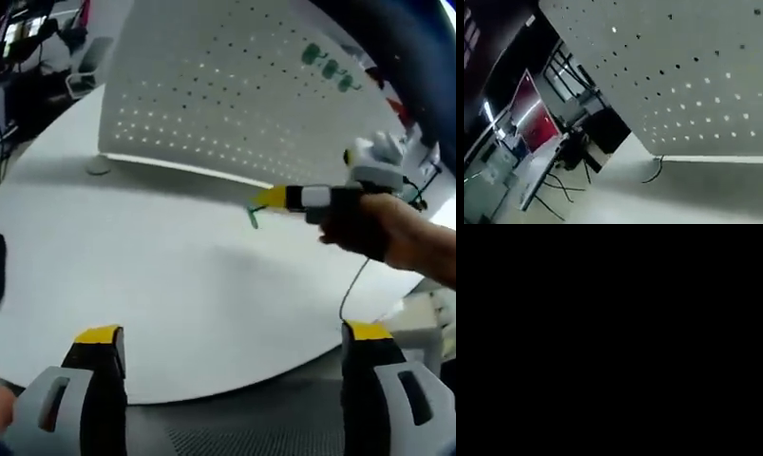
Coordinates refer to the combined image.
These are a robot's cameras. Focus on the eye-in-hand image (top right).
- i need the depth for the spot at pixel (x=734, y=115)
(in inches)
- 8 in
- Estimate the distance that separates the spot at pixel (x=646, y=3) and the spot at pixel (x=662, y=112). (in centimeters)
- 16 cm
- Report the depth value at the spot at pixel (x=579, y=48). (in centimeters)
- 32 cm
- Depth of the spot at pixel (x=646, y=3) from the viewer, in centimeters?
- 19 cm
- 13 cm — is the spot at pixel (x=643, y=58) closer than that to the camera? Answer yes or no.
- no
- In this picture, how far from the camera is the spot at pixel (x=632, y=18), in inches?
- 9 in
